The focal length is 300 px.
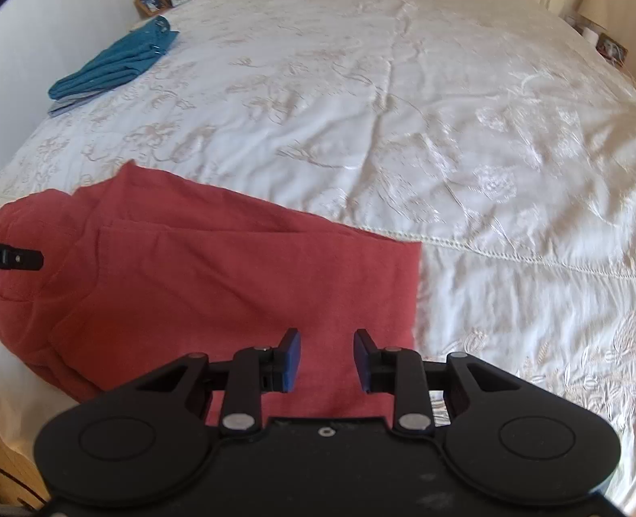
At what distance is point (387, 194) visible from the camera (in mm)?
255

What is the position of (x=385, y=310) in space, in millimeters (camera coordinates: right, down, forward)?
(44, 34, 193)

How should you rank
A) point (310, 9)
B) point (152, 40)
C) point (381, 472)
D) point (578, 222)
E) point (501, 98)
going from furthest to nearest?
point (310, 9)
point (152, 40)
point (501, 98)
point (578, 222)
point (381, 472)

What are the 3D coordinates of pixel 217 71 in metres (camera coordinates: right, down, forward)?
(-0.164, -0.300, 0.397)

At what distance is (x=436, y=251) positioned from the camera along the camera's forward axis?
0.23m

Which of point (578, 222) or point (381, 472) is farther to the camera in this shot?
point (578, 222)

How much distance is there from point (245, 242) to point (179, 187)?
4.18 inches

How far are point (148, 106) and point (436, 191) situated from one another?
1.414ft

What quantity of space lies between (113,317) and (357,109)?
32.8 centimetres

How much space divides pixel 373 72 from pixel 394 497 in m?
0.45

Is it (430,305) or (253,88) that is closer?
(430,305)

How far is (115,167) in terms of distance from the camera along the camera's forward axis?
0.31 m

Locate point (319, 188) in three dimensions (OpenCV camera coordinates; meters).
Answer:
(0.001, -0.061, 0.262)

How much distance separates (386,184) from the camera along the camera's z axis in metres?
0.26

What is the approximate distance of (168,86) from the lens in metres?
0.40

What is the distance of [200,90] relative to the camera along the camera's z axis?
370 mm

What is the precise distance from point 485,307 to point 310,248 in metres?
0.14

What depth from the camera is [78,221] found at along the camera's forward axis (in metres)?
0.26

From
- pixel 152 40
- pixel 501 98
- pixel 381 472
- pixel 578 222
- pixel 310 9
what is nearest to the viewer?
pixel 381 472

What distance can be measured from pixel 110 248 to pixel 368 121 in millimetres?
294

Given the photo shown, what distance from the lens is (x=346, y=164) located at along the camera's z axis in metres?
0.27

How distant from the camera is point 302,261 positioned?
0.20 metres

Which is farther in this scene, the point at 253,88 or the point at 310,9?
the point at 310,9
